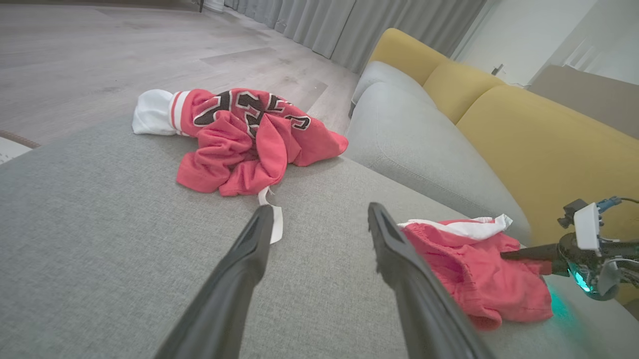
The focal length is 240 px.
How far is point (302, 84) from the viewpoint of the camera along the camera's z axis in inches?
76.76

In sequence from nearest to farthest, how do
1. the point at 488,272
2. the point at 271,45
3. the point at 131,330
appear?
1. the point at 131,330
2. the point at 488,272
3. the point at 271,45

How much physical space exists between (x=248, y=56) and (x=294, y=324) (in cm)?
215.9

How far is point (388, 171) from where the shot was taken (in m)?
0.634

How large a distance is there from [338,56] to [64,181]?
12.247 ft

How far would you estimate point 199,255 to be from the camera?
0.626ft

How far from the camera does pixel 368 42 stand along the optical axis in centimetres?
324.1

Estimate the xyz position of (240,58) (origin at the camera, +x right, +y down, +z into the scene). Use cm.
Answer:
(-58.9, -99.6, 181.0)

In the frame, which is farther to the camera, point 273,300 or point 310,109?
point 310,109

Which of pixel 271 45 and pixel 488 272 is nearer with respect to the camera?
pixel 488 272

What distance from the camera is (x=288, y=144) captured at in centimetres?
28.5

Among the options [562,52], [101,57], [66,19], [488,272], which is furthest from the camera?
[562,52]

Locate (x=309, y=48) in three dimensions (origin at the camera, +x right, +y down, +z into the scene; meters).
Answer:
(-0.140, -1.989, 3.370)

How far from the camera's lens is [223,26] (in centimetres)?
235.6

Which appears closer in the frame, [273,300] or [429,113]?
[273,300]

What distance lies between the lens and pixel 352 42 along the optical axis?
128.72 inches

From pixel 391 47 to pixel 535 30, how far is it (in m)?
1.213

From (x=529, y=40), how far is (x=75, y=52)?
2726 millimetres

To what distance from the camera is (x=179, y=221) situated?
0.675 ft

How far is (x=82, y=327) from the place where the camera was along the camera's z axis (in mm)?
134

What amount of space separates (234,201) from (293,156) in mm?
96

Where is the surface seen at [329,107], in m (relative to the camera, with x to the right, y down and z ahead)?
(0.073, -0.608, 1.795)

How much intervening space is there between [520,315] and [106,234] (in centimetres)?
41.0
